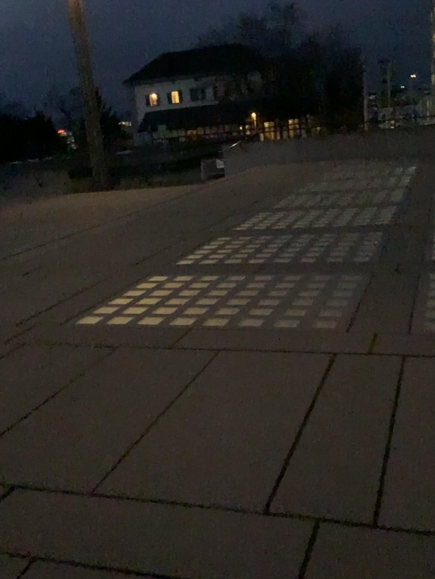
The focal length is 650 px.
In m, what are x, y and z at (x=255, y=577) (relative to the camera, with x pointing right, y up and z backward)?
(0.12, -0.93, -2.08)

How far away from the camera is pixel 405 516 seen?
229 cm

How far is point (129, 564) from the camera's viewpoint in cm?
221

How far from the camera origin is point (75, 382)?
12.8ft

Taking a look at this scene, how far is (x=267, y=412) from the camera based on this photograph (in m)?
3.26

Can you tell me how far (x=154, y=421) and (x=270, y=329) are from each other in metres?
1.46

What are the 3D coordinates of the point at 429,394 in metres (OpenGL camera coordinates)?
(1.06, -0.52, -3.24)

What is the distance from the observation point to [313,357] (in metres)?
3.92

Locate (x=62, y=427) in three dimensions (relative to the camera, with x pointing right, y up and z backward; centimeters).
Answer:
(-79, -70, -330)

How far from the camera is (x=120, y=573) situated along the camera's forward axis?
2168 millimetres

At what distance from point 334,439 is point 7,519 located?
1.41 metres

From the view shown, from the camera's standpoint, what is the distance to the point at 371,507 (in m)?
2.37

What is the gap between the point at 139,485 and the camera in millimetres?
2690

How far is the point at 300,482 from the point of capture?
2.58 metres
